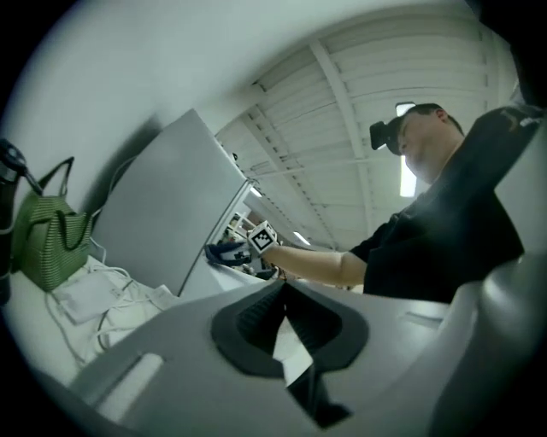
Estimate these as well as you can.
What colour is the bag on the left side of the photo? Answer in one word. Green
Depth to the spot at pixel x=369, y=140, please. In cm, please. 132
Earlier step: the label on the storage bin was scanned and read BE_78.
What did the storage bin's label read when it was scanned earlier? It read BE_78.
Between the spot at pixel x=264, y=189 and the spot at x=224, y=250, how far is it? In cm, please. 344
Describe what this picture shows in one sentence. A fisheye view past a dark gripper shows a person in a black top and a head-mounted device reaching toward a work surface, with a bag and white cables off to the left.
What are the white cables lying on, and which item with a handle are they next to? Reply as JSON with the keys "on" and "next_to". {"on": "white surface", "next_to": "bag"}
